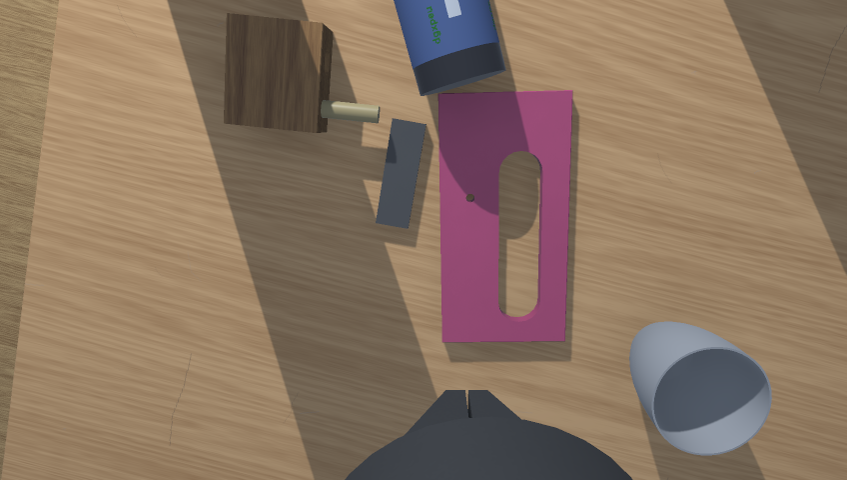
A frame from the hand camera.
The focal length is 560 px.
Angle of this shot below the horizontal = 78°
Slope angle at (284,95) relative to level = 0°
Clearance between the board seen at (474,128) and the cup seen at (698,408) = 4.1 cm
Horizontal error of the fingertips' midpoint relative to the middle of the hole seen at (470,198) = 3.2 cm
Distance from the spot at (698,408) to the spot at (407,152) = 24.2 cm
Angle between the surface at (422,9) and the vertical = 62°
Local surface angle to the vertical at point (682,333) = 5°
